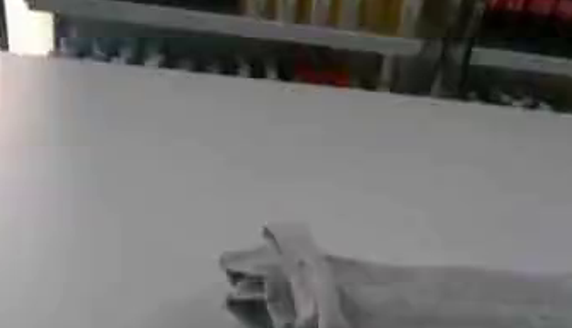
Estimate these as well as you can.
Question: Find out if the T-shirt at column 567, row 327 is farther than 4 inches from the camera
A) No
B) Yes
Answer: B)

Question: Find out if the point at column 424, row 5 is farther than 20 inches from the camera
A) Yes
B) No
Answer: A)

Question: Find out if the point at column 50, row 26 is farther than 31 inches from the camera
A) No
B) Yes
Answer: B)

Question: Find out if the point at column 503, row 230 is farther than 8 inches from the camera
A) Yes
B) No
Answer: A)

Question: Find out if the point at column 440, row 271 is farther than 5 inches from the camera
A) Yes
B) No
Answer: A)

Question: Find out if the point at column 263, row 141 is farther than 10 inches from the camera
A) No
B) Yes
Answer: B)

